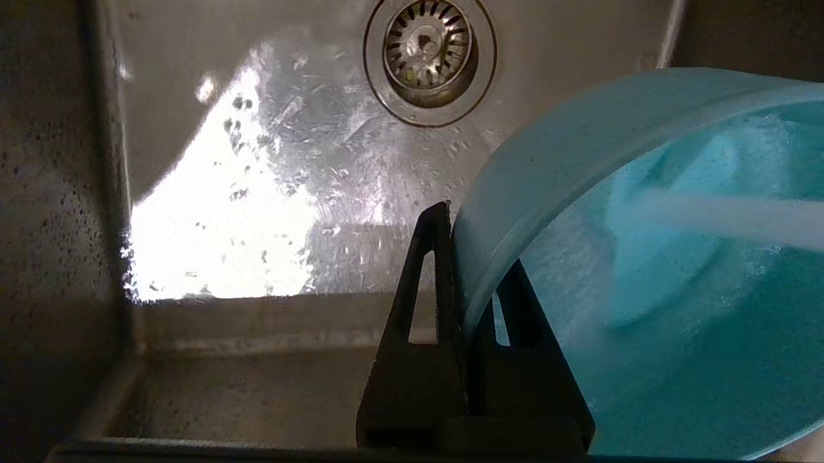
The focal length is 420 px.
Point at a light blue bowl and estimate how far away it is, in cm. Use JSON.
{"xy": [685, 307], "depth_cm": 16.2}
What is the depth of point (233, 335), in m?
0.365
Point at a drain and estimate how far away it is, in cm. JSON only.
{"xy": [430, 71], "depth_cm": 34.4}
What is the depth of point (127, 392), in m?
0.309
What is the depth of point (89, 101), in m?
0.271
